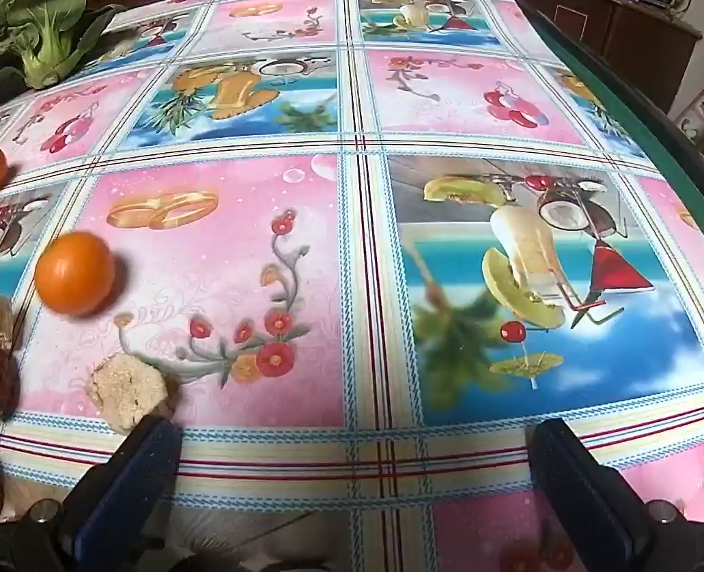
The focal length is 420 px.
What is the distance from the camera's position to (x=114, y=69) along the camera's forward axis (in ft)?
0.931

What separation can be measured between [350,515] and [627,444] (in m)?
0.088

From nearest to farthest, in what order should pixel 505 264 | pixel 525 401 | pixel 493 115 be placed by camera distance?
1. pixel 525 401
2. pixel 505 264
3. pixel 493 115

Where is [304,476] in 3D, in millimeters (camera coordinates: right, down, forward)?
(-13, 51, 103)

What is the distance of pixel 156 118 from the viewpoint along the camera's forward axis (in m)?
0.219

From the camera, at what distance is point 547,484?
0.093 meters

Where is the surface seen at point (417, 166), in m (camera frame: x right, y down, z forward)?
(0.030, -0.054, 0.184)

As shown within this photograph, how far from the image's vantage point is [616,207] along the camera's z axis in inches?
6.86

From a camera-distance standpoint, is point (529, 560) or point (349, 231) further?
point (349, 231)

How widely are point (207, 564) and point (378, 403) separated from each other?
0.067m

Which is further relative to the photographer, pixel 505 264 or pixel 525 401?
pixel 505 264

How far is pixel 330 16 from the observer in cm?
32.8

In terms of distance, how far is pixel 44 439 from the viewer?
0.339 feet

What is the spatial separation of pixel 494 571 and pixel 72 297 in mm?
151

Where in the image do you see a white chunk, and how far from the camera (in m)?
(129, 392), 0.103 m

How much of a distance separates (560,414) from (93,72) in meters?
0.412

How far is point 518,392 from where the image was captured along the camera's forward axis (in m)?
0.118

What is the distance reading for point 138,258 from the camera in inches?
5.93
